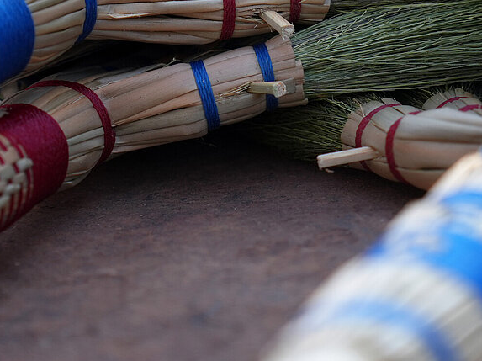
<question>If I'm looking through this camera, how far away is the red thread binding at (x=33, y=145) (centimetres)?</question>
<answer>42.8 cm</answer>
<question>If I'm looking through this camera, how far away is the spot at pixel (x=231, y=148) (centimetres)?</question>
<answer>52.2 cm</answer>
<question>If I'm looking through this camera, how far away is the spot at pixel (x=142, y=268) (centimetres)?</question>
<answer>40.9 cm</answer>
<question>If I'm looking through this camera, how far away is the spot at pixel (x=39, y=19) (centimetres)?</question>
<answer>42.6 cm</answer>
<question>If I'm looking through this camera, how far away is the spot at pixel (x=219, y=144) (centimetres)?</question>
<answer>52.7 cm</answer>
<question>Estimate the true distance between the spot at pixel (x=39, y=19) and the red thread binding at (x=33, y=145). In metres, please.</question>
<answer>0.049 m</answer>
